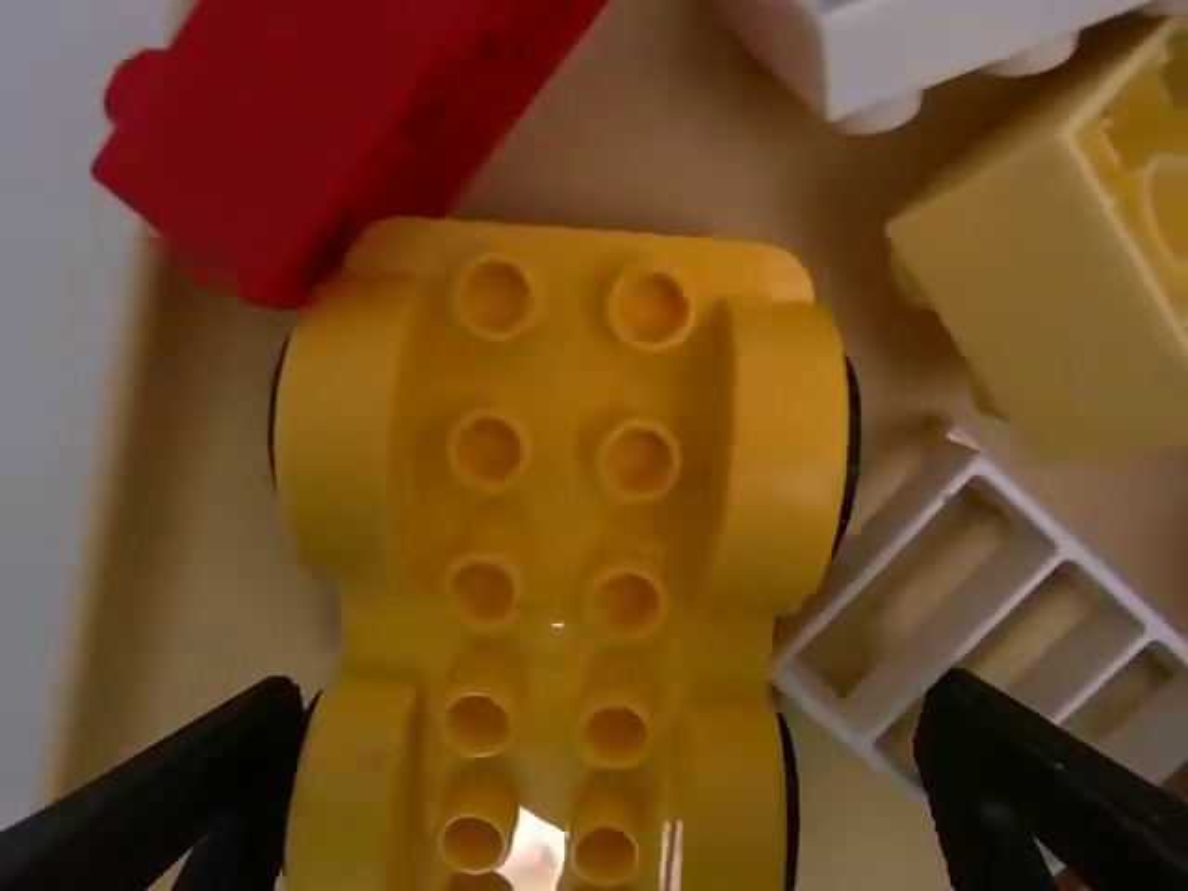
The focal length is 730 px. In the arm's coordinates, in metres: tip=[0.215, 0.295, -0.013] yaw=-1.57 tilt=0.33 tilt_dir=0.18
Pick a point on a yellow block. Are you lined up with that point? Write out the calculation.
Yellow block: pixel (563, 444)
Spot straight below the gripper: (613, 715)
Gap right in the image ≈ -0.004 m
Gap up in the image ≈ 0.037 m
Image right, in the arm's axes = (cos(yaw), sin(yaw)) = (cos(-1.57), sin(-1.57)) = (0.001, -1.000)
Image up, in the arm's axes = (-sin(yaw), cos(yaw)) = (1.000, 0.001)
Move = gap right * image right + gap up * image up = -0.004 * (0.001, -1.000) + 0.037 * (1.000, 0.001) = (0.037, 0.004) m
Target = tip + move = (0.215, 0.295) + (0.037, 0.004) = (0.252, 0.299) m
Length of the move = sqrt(0.037^2 + 0.004^2) = 0.037 m
Lined up (within 0.02 m)? 0.037 >= 0.02, so no
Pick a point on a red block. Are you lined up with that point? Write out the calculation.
Red block: pixel (294, 121)
Spot straight below the gripper: (613, 715)
Gap right in the image ≈ -0.027 m
Gap up in the image ≈ 0.068 m
Image right, in the arm's axes = (cos(yaw), sin(yaw)) = (cos(-1.57), sin(-1.57)) = (0.001, -1.000)
Image up, in the arm's axes = (-sin(yaw), cos(yaw)) = (1.000, 0.001)
Move = gap right * image right + gap up * image up = -0.027 * (0.001, -1.000) + 0.068 * (1.000, 0.001) = (0.068, 0.027) m
Target = tip + move = (0.215, 0.295) + (0.068, 0.027) = (0.283, 0.322) m
Length of the move = sqrt(0.068^2 + 0.027^2) = 0.073 m
Lined up (within 0.02 m)? 0.073 >= 0.02, so no
